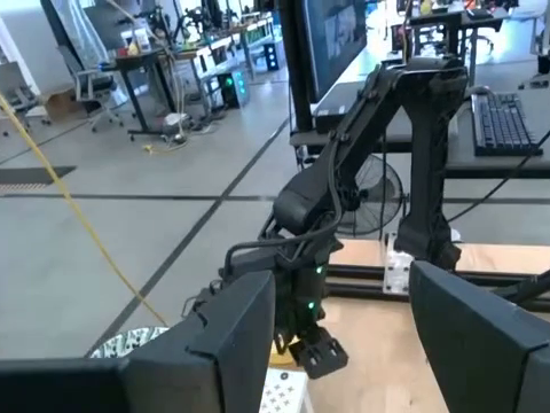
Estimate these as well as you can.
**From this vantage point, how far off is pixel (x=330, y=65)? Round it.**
41 in

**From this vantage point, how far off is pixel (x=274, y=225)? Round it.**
18 in

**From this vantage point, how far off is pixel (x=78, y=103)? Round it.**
225 in

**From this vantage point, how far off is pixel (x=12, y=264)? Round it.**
102 in

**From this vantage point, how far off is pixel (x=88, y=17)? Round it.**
164 in

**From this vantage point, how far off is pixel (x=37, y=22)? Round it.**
200 in

